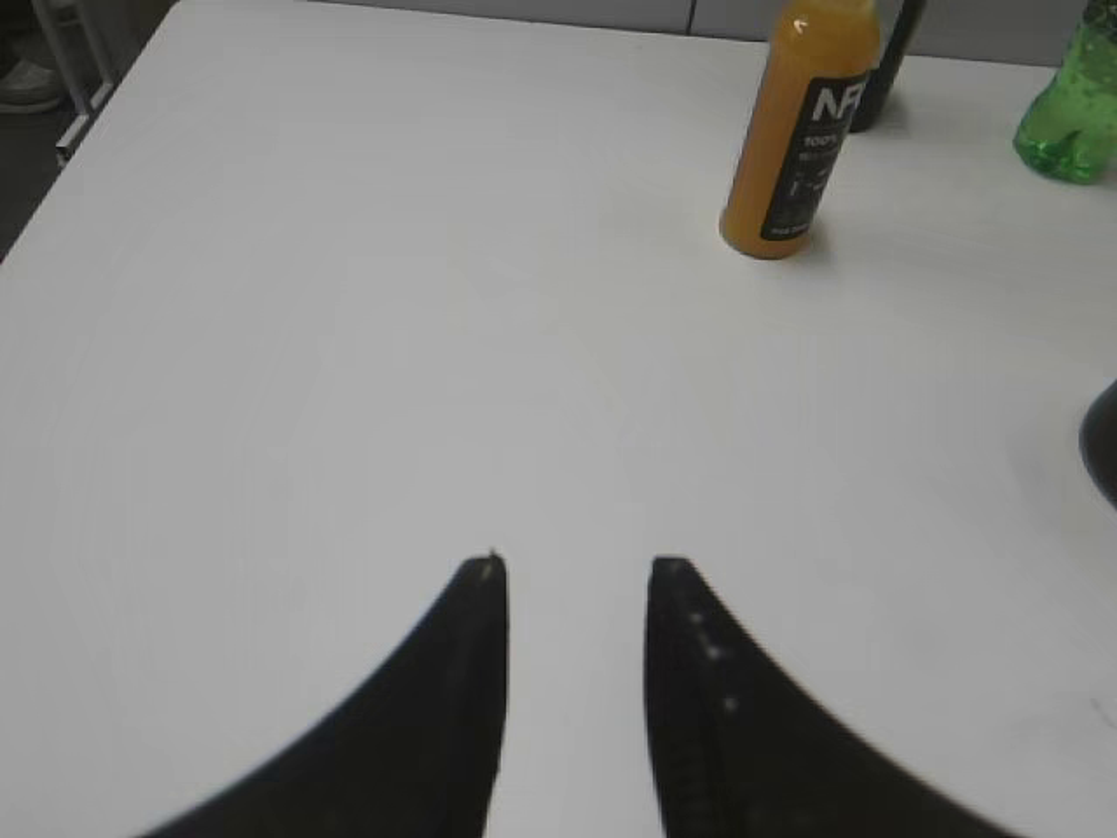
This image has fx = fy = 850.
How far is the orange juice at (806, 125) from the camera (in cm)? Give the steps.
Real span ≈ 4.5 cm
Edges: (755, 107), (842, 139)
Span in the image = √((842 - 755)² + (139 - 107)²) = 93 px
Depth = focal length × real span / span in the image = 850 × 4.5 / 93 = 41.1 cm
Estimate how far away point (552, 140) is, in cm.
55.2
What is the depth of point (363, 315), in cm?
44.7
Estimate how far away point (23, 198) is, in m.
1.666
